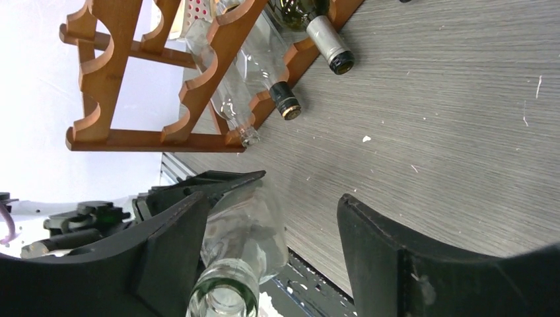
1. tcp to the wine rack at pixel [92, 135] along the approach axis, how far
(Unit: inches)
6.9 in
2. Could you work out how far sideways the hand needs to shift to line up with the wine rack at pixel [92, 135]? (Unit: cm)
23.1 cm to the left
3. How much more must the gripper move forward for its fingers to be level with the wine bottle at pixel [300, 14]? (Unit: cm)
27.5 cm
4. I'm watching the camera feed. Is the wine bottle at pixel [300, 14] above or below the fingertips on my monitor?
Above
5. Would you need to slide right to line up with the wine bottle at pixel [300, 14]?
Yes
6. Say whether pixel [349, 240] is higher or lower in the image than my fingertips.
Lower
